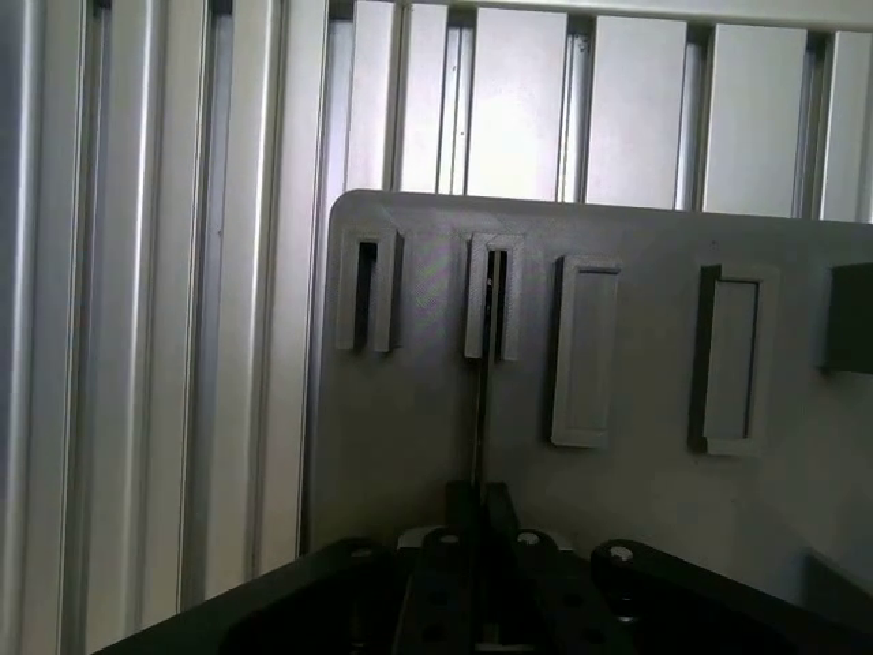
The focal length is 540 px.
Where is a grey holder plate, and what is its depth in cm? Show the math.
Location: (669, 415)
Endpoints: (582, 549), (609, 207)
Apparent size = sqrt((609 - 582)^2 + (549 - 207)^2) = 343 px
Real size ≈ 10.9 cm
Distance from the camera = focal length * real size / apparent size = 540 * 10.9 / 343 = 17.2 cm
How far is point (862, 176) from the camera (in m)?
0.177
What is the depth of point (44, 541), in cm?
18.1
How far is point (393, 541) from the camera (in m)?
0.172
